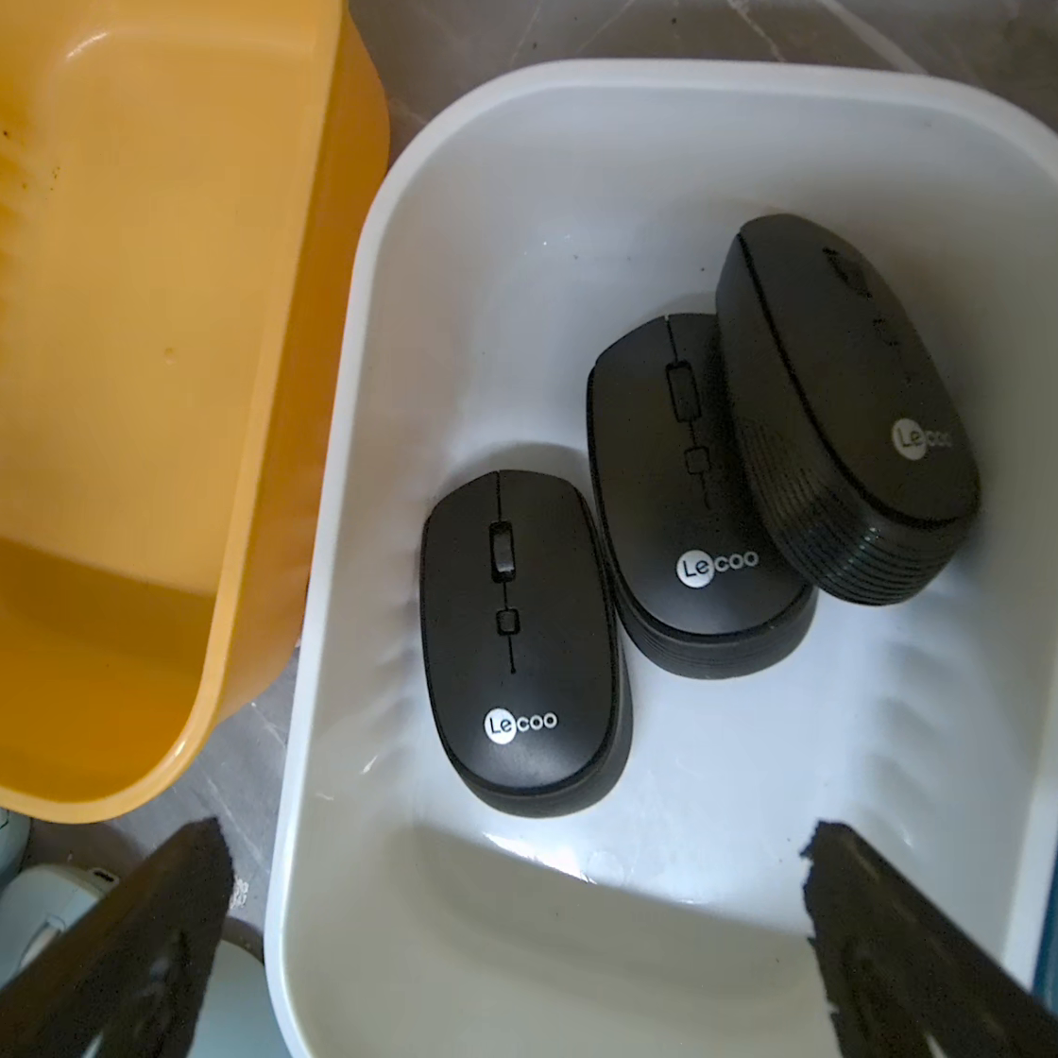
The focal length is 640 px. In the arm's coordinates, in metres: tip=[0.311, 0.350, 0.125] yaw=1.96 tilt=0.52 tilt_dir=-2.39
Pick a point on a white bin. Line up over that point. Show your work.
White bin: pixel (466, 930)
Going straight down, the gripper lands at: (555, 697)
Error right in the picture ≈ -0.033 m
Error up in the picture ≈ -0.084 m
Picture right, in the arm's axes = (cos(yaw), sin(yaw)) = (cos(1.96), sin(1.96)) = (-0.379, 0.925)
Picture up, in the arm's axes = (-sin(yaw), cos(yaw)) = (-0.925, -0.379)
Move = error right × picture right + error up × picture up = -0.033 × (-0.379, 0.925) + (-0.084) × (-0.925, -0.379) = (0.090, 0.001) m
Target = tip + move = (0.311, 0.350) + (0.090, 0.001) = (0.401, 0.351) m
Distance to move = √(0.090² + 0.001²) = 0.090 m
Lined up before moving (within 0.02 m)? 0.090 ≥ 0.02, so no
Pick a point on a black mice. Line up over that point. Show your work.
Black mice: pixel (516, 615)
Going straight down, the gripper lands at: (555, 697)
Error right in the picture ≈ -0.011 m
Error up in the picture ≈ 0.020 m
Picture right, in the arm's axes = (cos(yaw), sin(yaw)) = (cos(1.96), sin(1.96)) = (-0.379, 0.925)
Picture up, in the arm's axes = (-sin(yaw), cos(yaw)) = (-0.925, -0.379)
Move = error right × picture right + error up × picture up = -0.011 × (-0.379, 0.925) + 0.020 × (-0.925, -0.379) = (-0.014, -0.018) m
Target = tip + move = (0.311, 0.350) + (-0.014, -0.018) = (0.297, 0.332) m
Distance to move = √((-0.014)² + (-0.018)²) = 0.023 m
Lined up before moving (within 0.02 m)? 0.023 ≥ 0.02, so no
